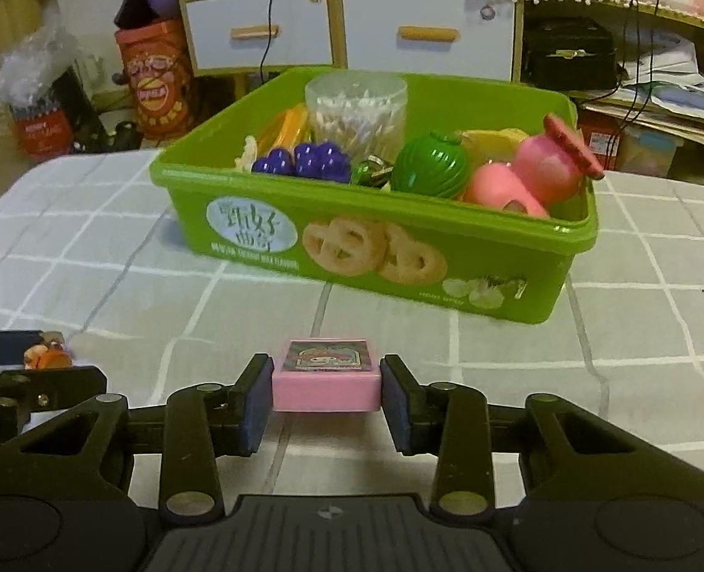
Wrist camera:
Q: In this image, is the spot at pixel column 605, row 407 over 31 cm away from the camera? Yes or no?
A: No
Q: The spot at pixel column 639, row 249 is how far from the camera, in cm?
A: ~27.3 cm
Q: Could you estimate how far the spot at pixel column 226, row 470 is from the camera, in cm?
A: ~17.9 cm
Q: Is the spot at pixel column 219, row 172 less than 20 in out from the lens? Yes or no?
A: Yes
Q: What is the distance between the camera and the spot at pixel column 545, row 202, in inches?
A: ~8.8 in
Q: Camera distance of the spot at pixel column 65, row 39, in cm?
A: ~99.6 cm
